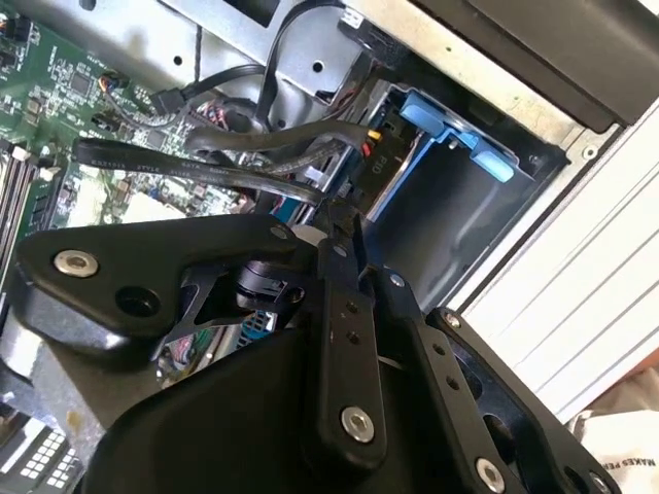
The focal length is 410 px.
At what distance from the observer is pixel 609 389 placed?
16.23 inches

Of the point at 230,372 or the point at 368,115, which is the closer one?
the point at 230,372

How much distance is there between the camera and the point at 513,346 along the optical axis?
37.5cm

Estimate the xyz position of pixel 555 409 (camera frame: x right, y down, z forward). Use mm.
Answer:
(231, 166, 410)

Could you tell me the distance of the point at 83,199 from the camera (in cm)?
31.0

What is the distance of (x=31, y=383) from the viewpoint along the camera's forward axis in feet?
0.227

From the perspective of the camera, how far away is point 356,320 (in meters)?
0.089

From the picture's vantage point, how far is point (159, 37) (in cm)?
27.5

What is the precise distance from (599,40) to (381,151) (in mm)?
75

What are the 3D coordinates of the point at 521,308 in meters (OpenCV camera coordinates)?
(0.171, 0.055, 0.358)

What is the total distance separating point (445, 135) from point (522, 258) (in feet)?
0.664

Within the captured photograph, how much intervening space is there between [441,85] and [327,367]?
0.118 m

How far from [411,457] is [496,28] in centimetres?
12.3

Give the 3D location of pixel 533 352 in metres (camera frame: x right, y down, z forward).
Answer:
(0.192, 0.100, 0.378)

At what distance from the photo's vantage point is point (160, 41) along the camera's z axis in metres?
0.276

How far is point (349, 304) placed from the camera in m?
0.093

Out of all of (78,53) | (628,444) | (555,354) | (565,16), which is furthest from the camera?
(628,444)

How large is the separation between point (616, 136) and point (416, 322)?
104mm

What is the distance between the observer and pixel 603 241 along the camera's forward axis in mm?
328

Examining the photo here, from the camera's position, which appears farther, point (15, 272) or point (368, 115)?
point (368, 115)

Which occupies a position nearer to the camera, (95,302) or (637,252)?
(95,302)

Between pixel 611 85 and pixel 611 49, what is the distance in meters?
0.011

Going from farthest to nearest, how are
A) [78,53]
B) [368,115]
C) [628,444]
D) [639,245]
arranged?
[628,444]
[639,245]
[78,53]
[368,115]
